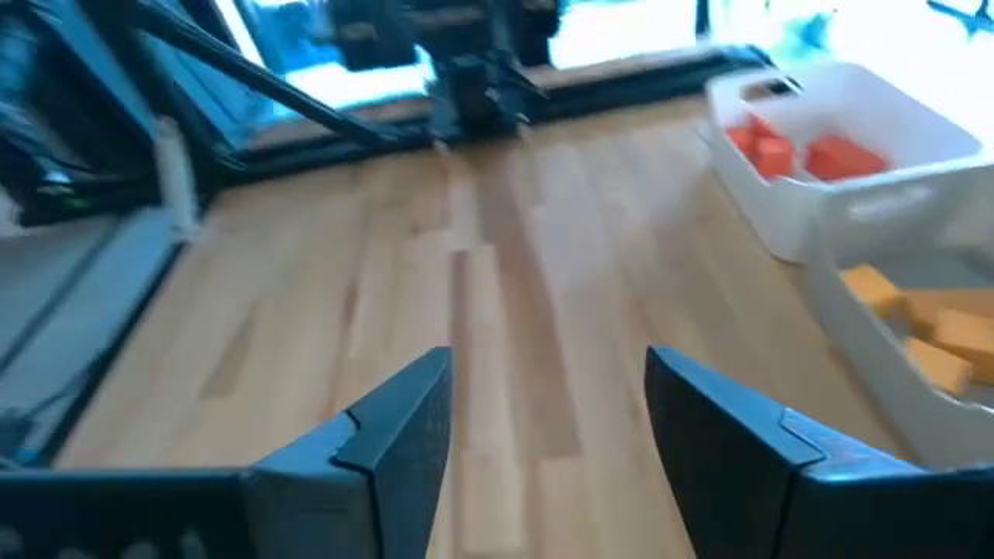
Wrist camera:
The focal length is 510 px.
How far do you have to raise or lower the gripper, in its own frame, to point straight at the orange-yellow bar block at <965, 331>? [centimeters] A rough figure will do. 8 centimeters down
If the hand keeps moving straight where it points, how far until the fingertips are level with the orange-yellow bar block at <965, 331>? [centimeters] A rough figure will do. about 18 centimeters
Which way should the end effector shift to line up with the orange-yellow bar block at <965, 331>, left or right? right
